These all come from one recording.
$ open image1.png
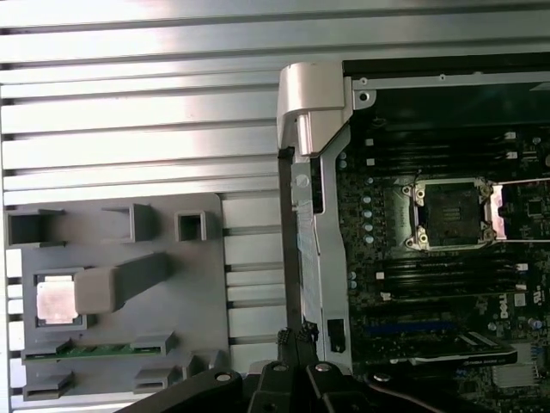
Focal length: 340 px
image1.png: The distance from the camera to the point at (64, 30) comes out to 38.0cm.
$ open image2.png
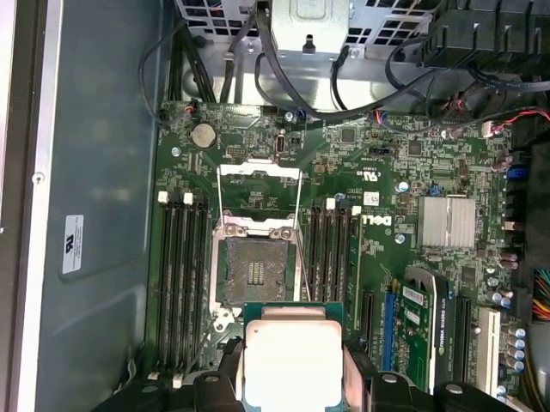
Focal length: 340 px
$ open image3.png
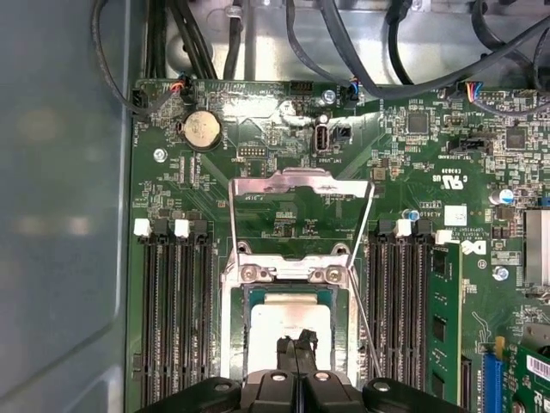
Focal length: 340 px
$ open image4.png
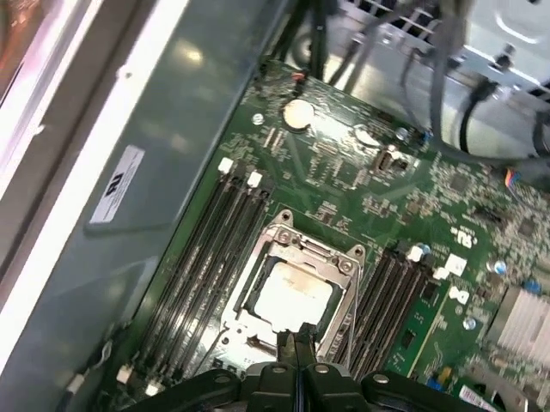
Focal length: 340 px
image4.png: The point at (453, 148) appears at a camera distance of 23.1cm.
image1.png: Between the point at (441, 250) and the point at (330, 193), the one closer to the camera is the point at (330, 193).
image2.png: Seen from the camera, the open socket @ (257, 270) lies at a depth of 28.7cm.
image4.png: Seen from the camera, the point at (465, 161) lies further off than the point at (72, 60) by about 15.9cm.
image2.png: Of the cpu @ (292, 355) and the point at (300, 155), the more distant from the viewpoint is the point at (300, 155).
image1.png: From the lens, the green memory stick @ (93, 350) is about 34.9cm away.
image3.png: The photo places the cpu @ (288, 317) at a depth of 18.3cm.
